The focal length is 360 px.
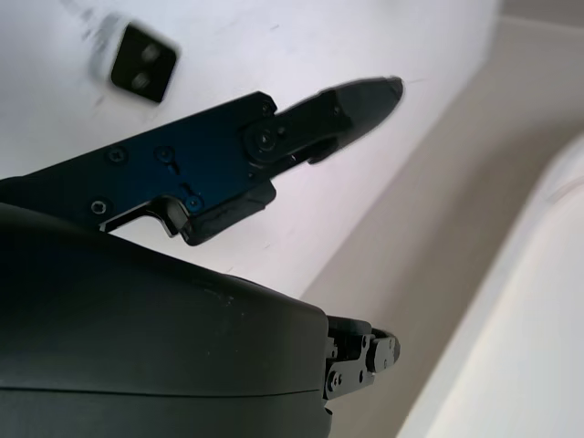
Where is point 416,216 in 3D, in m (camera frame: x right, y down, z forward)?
(0.241, -0.007, 0.738)

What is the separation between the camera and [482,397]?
0.57 metres

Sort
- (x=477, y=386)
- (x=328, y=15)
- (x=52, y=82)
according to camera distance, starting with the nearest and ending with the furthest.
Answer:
(x=52, y=82), (x=328, y=15), (x=477, y=386)

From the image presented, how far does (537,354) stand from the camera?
1.904ft

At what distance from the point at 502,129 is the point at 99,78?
812 millimetres

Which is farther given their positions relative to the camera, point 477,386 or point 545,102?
point 545,102

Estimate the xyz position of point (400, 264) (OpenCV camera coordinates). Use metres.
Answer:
(0.197, 0.087, 0.704)

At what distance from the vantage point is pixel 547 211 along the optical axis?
60.9 centimetres

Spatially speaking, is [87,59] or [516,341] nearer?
[87,59]

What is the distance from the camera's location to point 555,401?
0.55 m

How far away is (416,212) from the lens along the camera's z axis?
0.74 metres

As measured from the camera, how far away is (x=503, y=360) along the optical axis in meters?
0.59

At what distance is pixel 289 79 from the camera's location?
14.13 inches

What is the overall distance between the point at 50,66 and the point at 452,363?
604 millimetres

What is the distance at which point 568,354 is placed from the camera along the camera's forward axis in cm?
56.9

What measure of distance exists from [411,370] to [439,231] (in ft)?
0.89

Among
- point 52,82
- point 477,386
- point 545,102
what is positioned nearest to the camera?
point 52,82

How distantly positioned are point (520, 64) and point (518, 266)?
542 mm

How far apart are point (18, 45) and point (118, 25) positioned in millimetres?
55

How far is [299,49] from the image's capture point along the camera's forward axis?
0.35 metres

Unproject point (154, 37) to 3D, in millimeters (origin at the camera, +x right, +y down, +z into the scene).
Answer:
(-98, -123, 241)

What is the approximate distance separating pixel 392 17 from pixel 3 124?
421 mm

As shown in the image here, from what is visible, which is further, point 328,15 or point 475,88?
point 475,88
